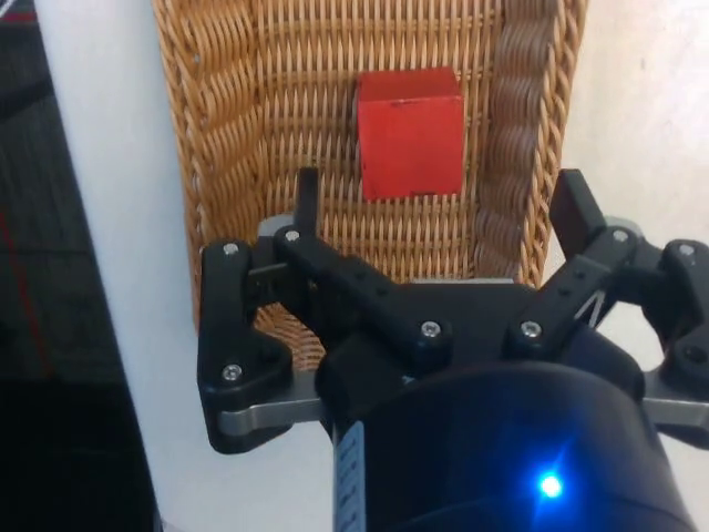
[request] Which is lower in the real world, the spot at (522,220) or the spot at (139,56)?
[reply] spot at (139,56)
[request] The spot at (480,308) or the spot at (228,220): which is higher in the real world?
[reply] spot at (480,308)
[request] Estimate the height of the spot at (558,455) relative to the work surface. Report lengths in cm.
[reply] 29.8
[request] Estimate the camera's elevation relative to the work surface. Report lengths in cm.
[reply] 37.6
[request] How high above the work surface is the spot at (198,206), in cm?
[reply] 5.6
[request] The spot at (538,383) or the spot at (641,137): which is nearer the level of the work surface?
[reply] spot at (641,137)
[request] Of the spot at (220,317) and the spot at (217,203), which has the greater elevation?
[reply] spot at (220,317)
